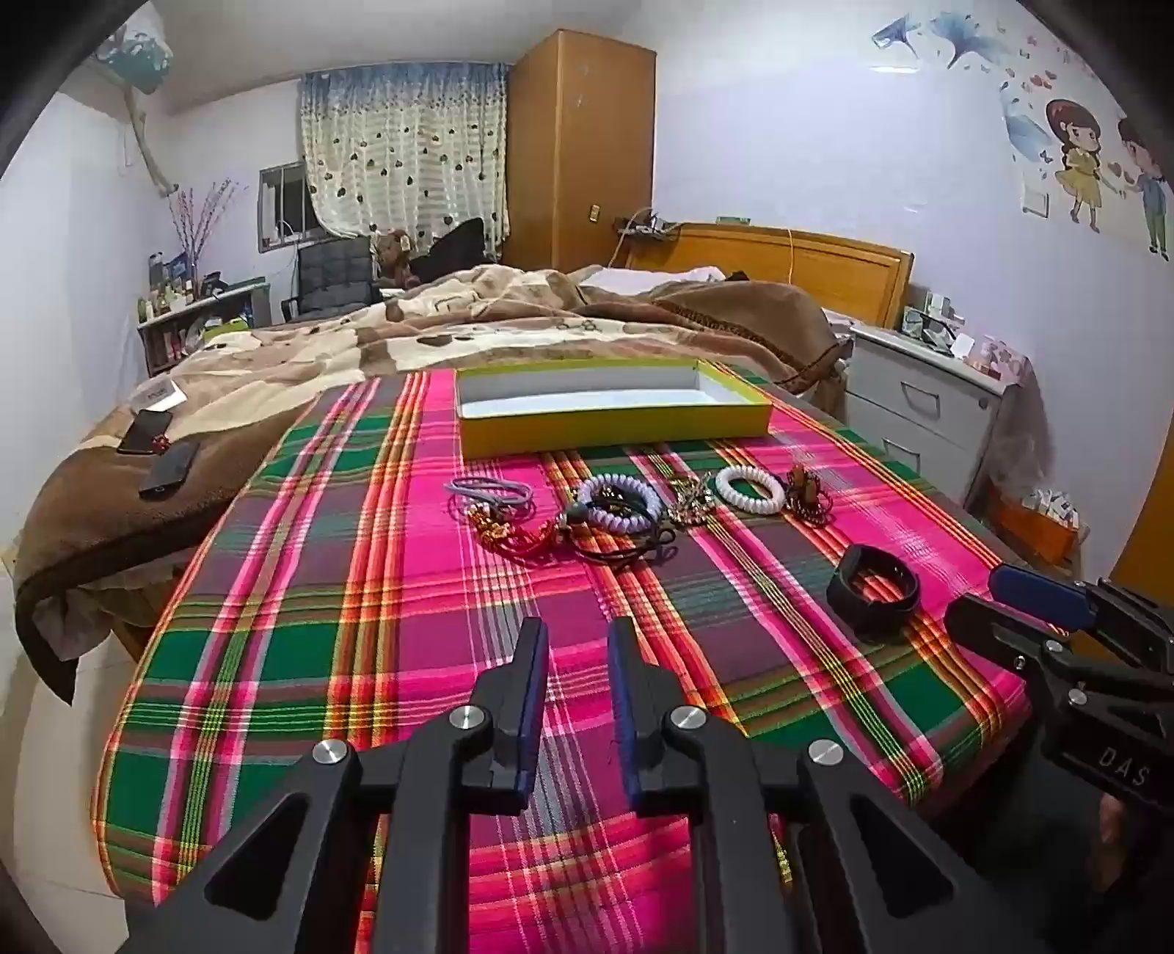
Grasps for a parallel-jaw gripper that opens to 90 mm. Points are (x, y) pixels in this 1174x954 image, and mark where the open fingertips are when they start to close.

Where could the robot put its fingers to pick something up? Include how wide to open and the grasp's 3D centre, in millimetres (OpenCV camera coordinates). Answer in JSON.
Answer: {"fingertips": [[820, 562], [927, 624]], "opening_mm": 75, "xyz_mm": [163, 44, 210]}

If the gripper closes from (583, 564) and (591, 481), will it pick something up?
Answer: Yes

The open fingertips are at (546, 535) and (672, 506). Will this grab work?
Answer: No

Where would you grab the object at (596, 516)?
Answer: [[574, 489], [661, 558]]

